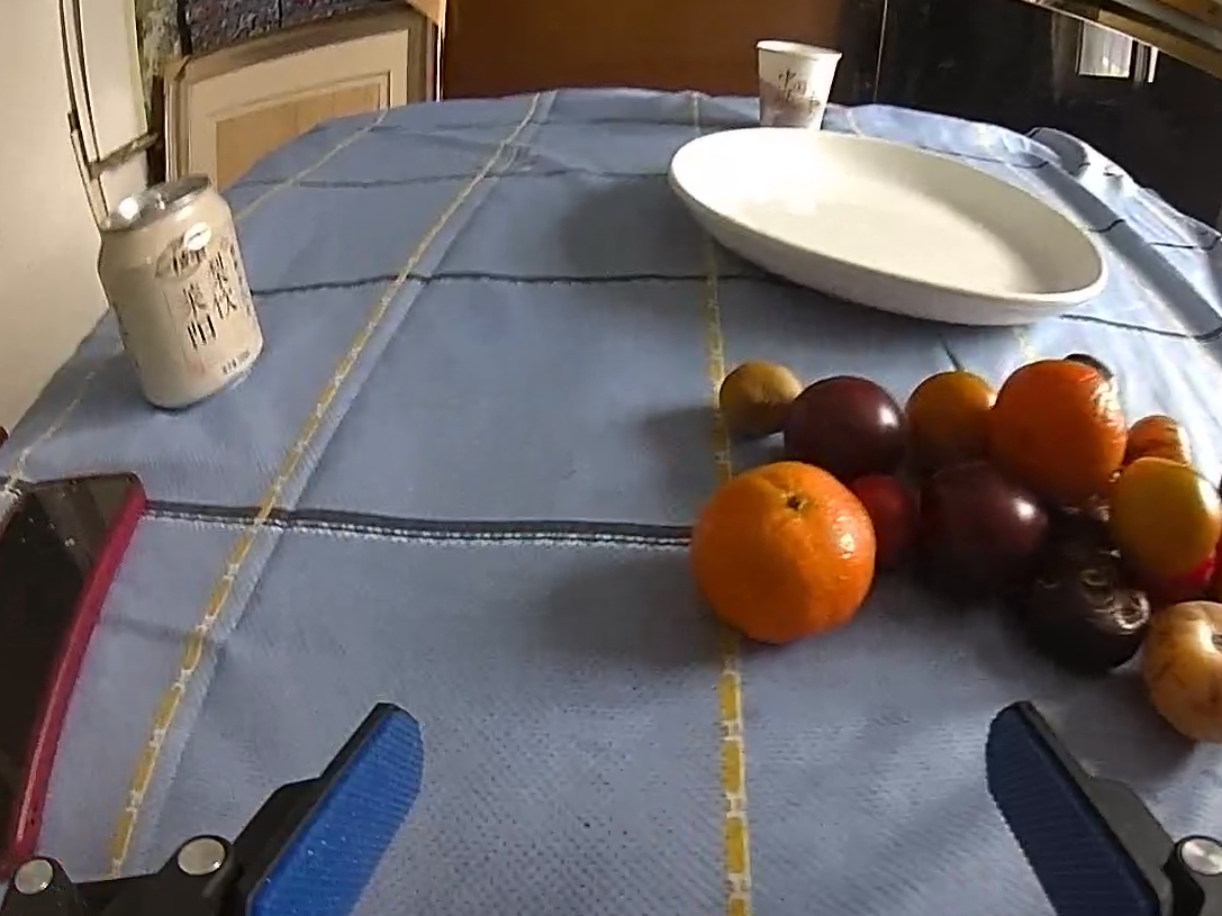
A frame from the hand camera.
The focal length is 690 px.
The white oval plate at (x=883, y=224) and the paper cup at (x=797, y=81): which of them is farther from the lens? Format: JSON
=> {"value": "paper cup"}
Say the depth of the orange at (x=783, y=550). (in meters) No need to be exact. Format: JSON
=> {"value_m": 0.16}
Find the true width of the orange at (x=783, y=550). (in meters) No need to be exact. Format: JSON
=> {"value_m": 0.05}
What's the depth to the drink can at (x=180, y=291), in meters? No need to be exact. Format: JSON
=> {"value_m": 0.21}
